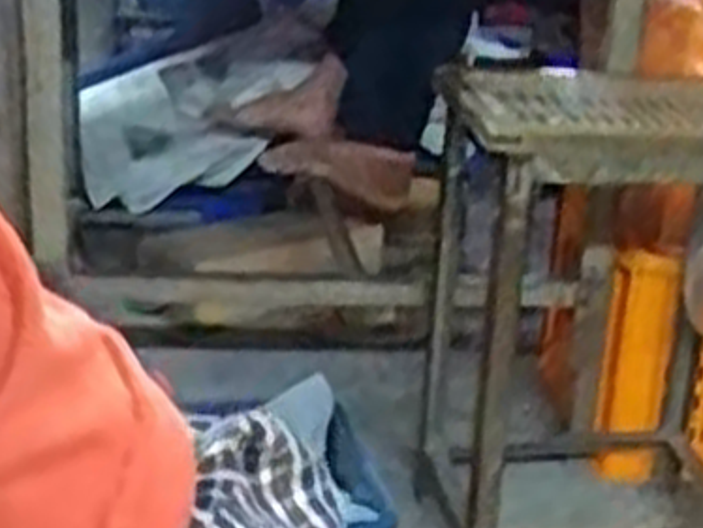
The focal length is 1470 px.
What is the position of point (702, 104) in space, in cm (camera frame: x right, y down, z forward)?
(31.2, -14.2, 130.8)

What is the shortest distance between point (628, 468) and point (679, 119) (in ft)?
1.58

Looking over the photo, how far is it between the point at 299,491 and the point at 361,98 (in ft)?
6.19

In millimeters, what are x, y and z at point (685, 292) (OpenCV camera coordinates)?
(362, 30, 1582)

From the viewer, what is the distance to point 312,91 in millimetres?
2180

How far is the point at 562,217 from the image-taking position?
1694mm

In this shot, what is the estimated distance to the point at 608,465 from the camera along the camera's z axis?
159.9 cm

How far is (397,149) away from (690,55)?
66.4 cm

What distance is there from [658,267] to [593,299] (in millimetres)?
85

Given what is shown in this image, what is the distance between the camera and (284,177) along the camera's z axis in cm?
215.8

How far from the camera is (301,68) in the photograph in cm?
223.0

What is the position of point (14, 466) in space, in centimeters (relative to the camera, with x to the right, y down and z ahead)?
(-5.1, 3.1, 22.2)

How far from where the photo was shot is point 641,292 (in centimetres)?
163.3

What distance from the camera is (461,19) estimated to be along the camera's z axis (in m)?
2.16

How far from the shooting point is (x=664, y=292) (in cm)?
161.0

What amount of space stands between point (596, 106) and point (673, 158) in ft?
0.43

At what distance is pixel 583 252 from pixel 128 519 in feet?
4.67

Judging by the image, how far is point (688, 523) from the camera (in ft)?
4.87
